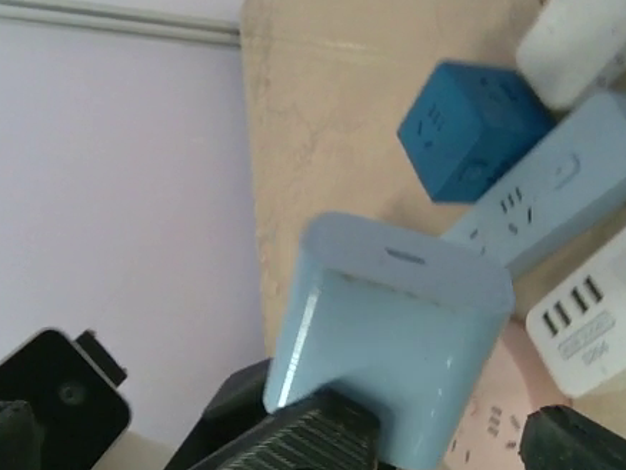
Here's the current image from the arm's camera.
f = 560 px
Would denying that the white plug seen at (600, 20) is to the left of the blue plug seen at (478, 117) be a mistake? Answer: no
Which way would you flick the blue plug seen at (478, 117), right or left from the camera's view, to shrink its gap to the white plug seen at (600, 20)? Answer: right
